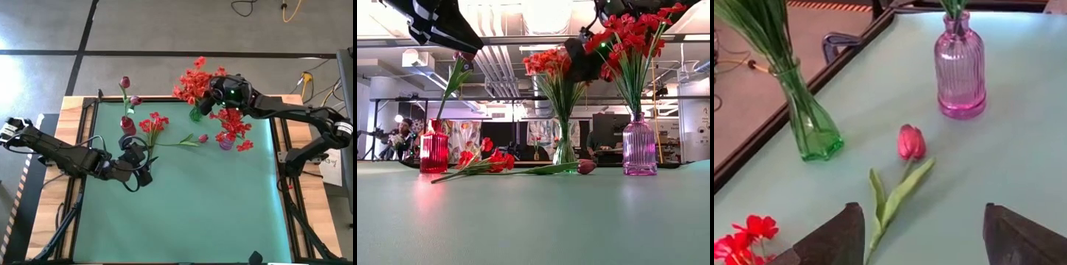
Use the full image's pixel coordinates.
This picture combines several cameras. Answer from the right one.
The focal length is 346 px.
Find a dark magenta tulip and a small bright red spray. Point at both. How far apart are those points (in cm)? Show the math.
Dark magenta tulip: pixel (911, 142), depth ≈ 40.8 cm
Small bright red spray: pixel (726, 251), depth ≈ 33.4 cm
Gap in the image plane ≈ 21.4 cm
Depth gap = 40.8 - 33.4 = 7.4 cm
Distance = √(gap in the image plane² + depth gap²) = √(21.4² + 7.4²) = 22.6 cm
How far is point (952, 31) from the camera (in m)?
0.397
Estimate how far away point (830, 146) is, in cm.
45.3
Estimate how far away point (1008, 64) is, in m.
0.523
